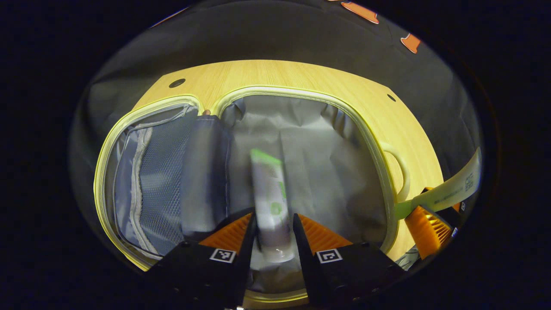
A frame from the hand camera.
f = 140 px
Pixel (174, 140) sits 17 cm from the camera.
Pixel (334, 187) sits 19 cm from the camera.
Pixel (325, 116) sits 23 cm from the camera.
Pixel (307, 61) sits 42 cm from the camera.
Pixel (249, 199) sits 16 cm from the camera.
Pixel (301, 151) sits 22 cm from the camera.
